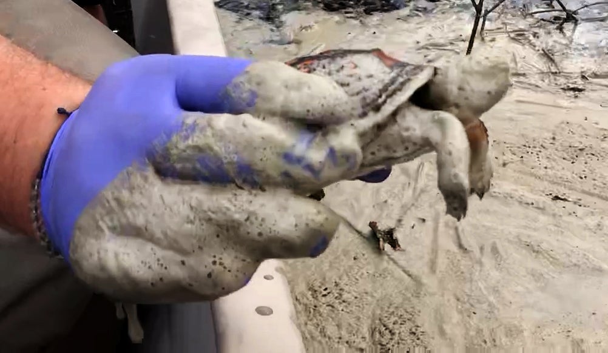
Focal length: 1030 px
What is the depth value of the turtle shell seen at [368, 76]? Answer: I'd estimate 536 mm.
If I'm looking through this camera, how far away is the turtle seen at [424, 108]? Answer: About 546 mm from the camera.
Depth reading at the surface at [398, 99]? Answer: Looks like 530 mm.
Report the point-to-point distance between the turtle shell seen at [368, 76] and the blue nitrile glove seen at [184, 181]. Answer: I get 110 mm.
